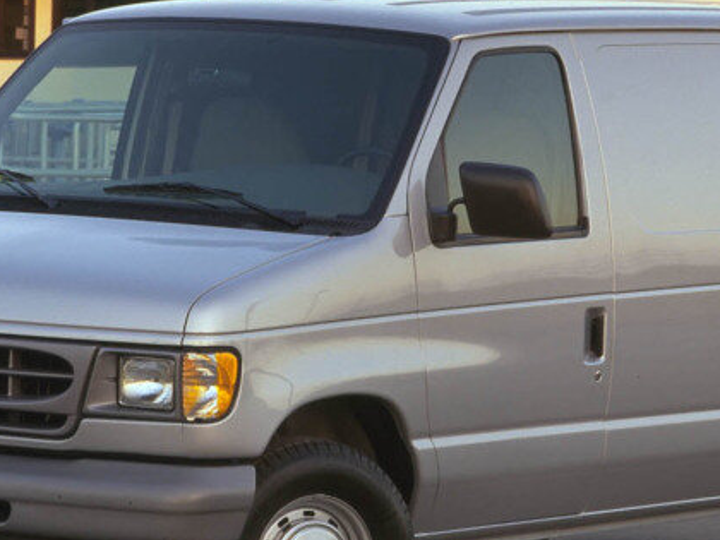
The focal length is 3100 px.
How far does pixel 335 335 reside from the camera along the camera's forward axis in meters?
8.76

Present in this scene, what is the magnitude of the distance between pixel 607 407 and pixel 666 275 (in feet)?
1.66

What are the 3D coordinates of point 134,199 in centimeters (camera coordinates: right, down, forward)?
(-67, -21, 921)

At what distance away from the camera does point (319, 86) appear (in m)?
9.41

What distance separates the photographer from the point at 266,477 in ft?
28.2

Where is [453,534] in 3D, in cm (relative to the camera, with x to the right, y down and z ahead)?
(28, 78, 925)

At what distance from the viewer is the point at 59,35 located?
10118 mm

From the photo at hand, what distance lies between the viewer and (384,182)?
9.08 metres

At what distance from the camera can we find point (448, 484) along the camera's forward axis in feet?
29.9

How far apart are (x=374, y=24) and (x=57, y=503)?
1.98 metres

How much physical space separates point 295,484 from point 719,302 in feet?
6.53

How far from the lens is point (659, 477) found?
389 inches

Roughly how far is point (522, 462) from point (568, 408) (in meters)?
0.27

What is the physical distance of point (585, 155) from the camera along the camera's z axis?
9694mm

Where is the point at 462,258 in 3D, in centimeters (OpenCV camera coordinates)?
(30, -4, 920)

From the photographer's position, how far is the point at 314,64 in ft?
31.1

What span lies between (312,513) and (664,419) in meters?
1.56

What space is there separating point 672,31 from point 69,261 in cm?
246
